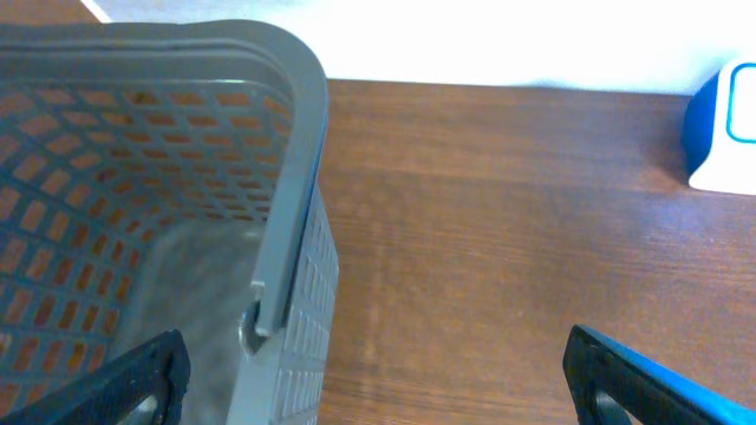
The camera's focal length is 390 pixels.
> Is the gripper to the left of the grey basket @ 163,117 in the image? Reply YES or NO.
NO
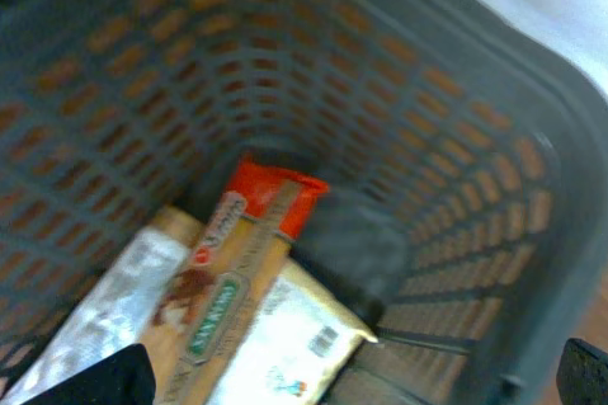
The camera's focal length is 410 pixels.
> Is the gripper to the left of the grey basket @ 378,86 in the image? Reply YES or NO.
YES
